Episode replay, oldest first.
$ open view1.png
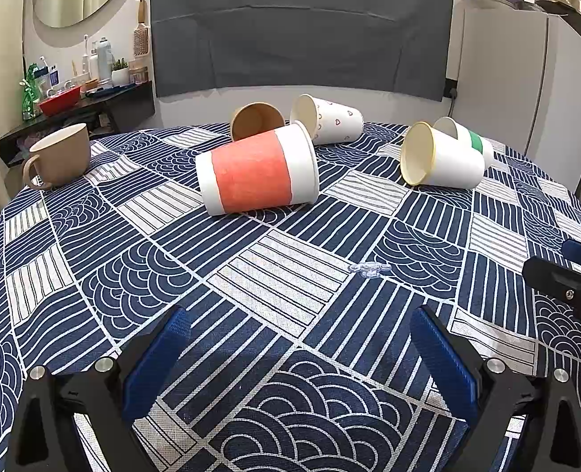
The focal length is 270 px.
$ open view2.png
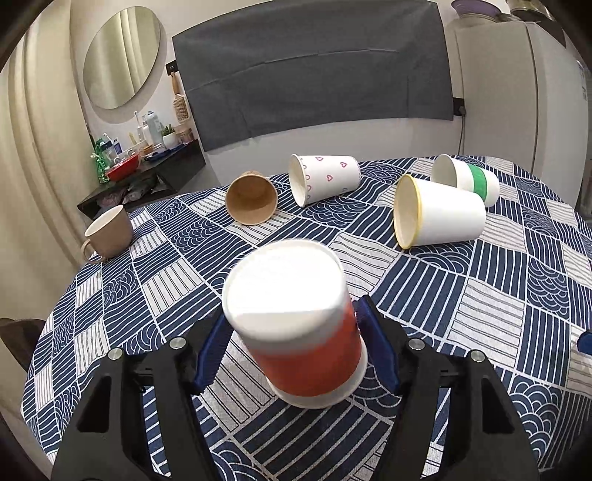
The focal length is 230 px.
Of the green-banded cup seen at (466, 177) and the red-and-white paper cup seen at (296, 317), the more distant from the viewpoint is the green-banded cup.
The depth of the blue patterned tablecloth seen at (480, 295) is 15.1 cm.
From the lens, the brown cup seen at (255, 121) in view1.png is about 33.4 cm away.
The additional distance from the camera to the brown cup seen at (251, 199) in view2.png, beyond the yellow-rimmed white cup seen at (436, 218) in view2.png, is 14.6 cm.
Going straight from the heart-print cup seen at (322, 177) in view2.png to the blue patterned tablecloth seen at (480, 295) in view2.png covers 23.2 cm.
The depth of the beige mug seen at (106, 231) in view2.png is 29.4 cm.
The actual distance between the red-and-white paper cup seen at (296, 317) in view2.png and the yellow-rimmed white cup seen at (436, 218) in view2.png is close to 16.6 cm.
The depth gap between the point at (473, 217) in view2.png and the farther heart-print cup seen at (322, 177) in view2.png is 11.4 cm.
